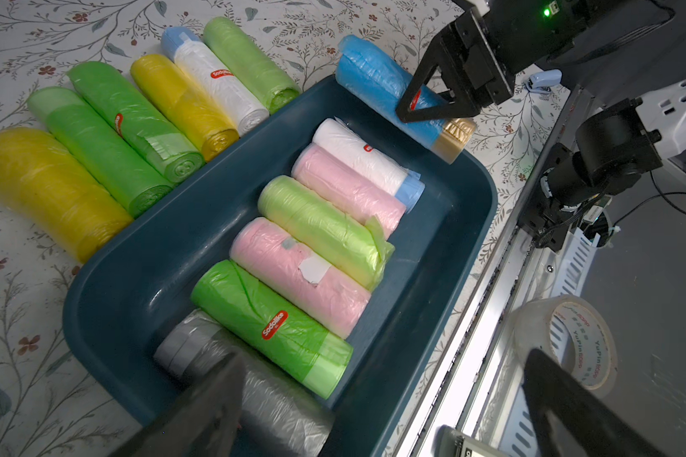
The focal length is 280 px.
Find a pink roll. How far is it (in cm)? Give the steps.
Location: (267, 251)
Opposite edges: (240, 232), (359, 317)
Size in pixels = sqrt((359 - 240)**2 + (317 - 232)**2) = 146 px
Physical size ~ 12.9 cm
Depth = focal length * physical size / size in pixels = 280 * 12.9 / 146 = 24.7 cm
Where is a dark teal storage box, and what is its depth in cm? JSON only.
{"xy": [127, 302], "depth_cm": 23.4}
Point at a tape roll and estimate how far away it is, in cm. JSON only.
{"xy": [540, 316], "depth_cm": 31.4}
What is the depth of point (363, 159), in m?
0.33
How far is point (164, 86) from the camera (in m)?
0.31
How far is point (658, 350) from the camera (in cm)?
38.4
